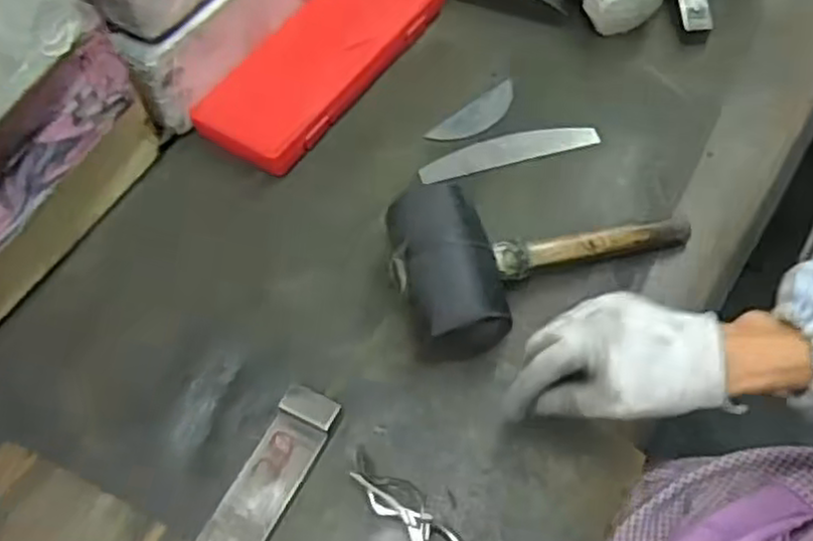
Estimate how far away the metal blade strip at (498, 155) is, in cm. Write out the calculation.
Opposite edges: (418, 172), (595, 129)
Physical size ≈ 15.7 cm
Size in pixels = √((595 − 418)² + (172 − 129)²) = 182 px
Focal length ≈ 730 px
Distance from the camera = focal length × physical size ÷ size in pixels = 730 × 15.7 ÷ 182 = 63.0 cm
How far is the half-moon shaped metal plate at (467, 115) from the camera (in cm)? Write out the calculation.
Opposite edges: (427, 139), (512, 81)
Physical size ≈ 9.2 cm
Size in pixels = √((512 − 427)² + (139 − 81)²) = 103 px
Distance from the camera = focal length × physical size ÷ size in pixels = 730 × 9.2 ÷ 103 = 65.2 cm
